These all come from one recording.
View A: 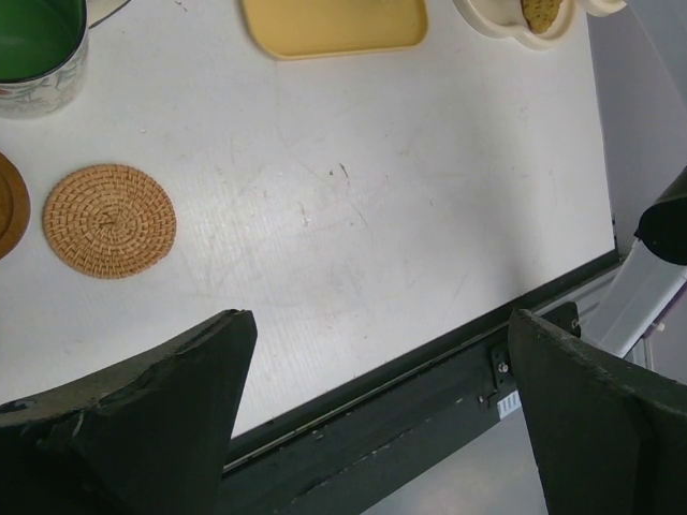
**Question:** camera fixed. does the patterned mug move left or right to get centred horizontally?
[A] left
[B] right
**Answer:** [B]

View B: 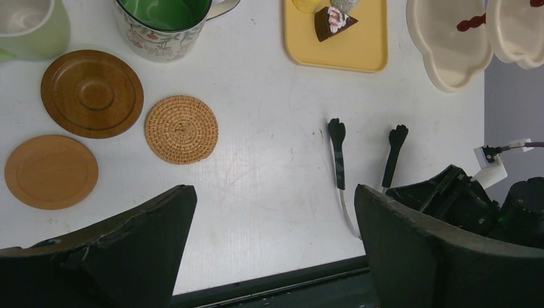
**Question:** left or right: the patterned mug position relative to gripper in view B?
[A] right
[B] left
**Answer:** [B]

